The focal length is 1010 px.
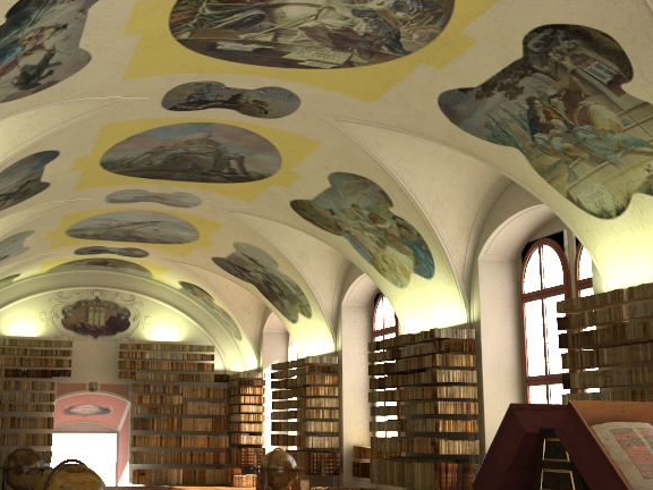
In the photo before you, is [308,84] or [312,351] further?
[312,351]

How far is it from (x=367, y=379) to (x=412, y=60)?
14231 millimetres

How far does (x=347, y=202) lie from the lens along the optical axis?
21.7 m

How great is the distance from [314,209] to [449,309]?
12.7 ft

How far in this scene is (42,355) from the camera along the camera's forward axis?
3381 cm

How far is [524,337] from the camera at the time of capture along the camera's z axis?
20.5 metres

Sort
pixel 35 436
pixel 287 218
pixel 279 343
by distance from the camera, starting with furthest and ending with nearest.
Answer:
pixel 279 343 > pixel 35 436 > pixel 287 218

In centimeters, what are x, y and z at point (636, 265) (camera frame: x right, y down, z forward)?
(465, 31, 1568)

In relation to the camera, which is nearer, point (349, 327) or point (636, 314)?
point (636, 314)

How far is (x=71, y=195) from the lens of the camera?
23.2 m

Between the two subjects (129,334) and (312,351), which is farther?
(129,334)

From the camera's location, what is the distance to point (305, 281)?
27570mm

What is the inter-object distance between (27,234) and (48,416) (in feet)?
33.8

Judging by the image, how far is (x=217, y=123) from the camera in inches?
743

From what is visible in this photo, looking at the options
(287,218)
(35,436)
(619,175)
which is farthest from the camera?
(35,436)

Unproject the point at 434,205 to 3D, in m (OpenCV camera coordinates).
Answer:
(2.11, -0.77, 20.03)

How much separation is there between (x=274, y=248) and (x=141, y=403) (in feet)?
34.9

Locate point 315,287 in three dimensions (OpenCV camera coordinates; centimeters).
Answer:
(-31, 116, 2768)

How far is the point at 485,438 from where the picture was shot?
20.0 m

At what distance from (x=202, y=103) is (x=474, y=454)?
28.0ft

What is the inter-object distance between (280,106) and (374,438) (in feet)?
28.3

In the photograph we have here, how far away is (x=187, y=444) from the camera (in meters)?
34.9

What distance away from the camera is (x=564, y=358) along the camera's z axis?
1591cm
